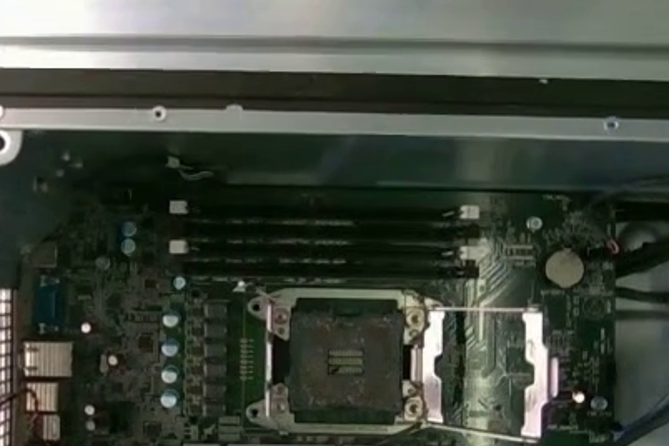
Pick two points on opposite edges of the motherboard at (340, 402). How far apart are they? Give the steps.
Actual size ~ 29.8 cm
Endpoints: (34, 391), (613, 412)
Apparent size = sqrt((613 - 34)**2 + (412 - 391)**2) = 579 px
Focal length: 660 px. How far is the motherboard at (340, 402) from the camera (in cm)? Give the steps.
Distance = focal length * actual size / apparent size = 660 * 29.8 / 579 = 34.0 cm
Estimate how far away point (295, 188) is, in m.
0.347
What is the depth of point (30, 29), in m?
0.373
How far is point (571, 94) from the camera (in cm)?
19.9
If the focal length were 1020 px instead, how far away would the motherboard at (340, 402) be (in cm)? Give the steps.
Distance = focal length * actual size / apparent size = 1020 * 29.8 / 579 = 52.5 cm
